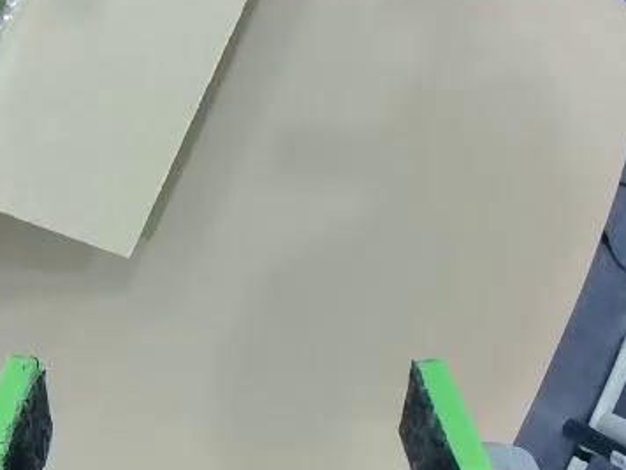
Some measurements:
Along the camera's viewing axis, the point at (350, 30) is 453 mm out.
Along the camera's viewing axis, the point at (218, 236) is 436 mm out.
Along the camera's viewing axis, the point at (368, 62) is 458 mm out.
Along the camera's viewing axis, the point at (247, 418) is 449 mm out.
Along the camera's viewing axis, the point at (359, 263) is 463 mm out.
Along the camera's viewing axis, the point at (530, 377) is 509 mm out.
